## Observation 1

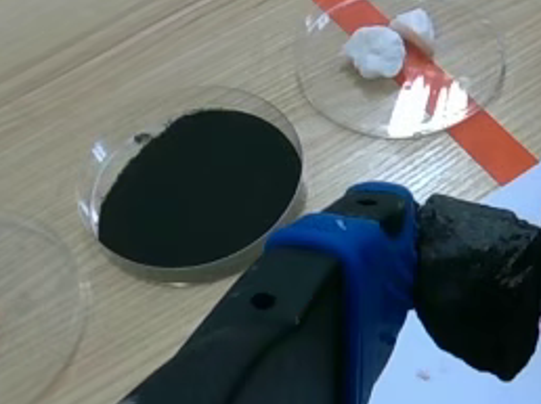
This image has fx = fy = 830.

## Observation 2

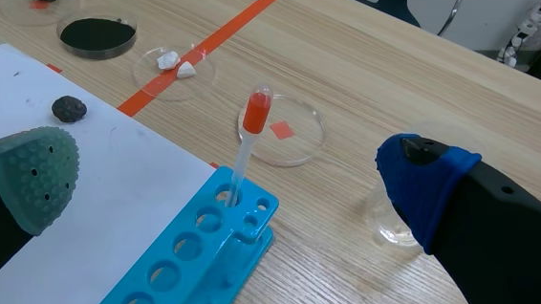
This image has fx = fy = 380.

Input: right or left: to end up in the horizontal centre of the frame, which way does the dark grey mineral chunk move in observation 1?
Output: left
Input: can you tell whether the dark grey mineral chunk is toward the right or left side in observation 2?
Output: left
